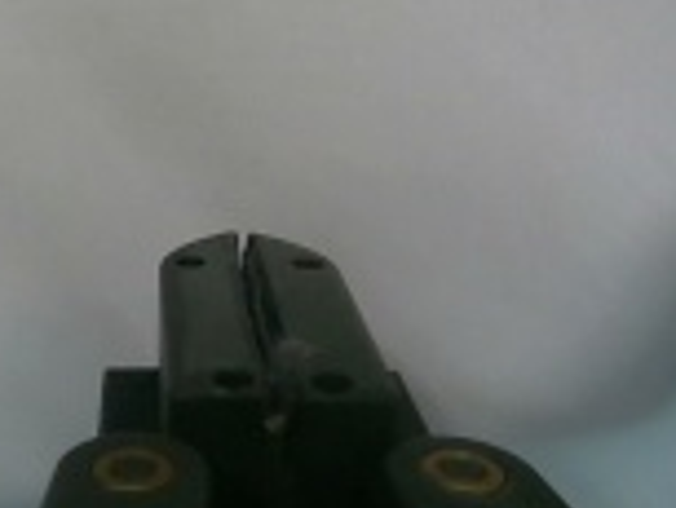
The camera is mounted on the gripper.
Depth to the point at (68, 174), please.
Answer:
0.130 metres
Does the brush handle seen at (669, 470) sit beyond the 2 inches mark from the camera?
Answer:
yes
